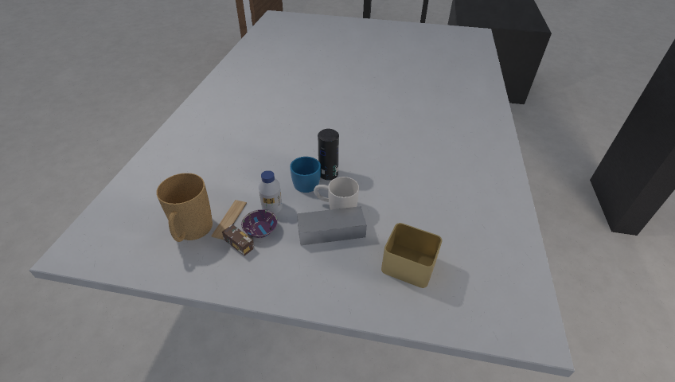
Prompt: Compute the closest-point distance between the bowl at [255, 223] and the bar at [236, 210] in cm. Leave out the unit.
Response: 3

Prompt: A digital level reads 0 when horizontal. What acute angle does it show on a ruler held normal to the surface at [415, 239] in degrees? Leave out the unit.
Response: 0

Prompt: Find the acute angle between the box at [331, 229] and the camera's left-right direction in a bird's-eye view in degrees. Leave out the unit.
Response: 10

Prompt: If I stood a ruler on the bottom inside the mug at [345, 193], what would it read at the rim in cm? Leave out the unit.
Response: 7

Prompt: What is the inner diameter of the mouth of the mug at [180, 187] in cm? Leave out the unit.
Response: 9

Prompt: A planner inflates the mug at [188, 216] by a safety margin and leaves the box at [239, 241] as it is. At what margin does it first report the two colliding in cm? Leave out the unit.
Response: 4

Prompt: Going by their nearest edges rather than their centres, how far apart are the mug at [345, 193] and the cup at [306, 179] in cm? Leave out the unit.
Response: 3

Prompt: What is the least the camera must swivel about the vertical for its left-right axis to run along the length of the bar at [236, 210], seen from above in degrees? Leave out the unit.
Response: 74

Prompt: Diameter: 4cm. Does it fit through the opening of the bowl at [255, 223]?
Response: Yes.

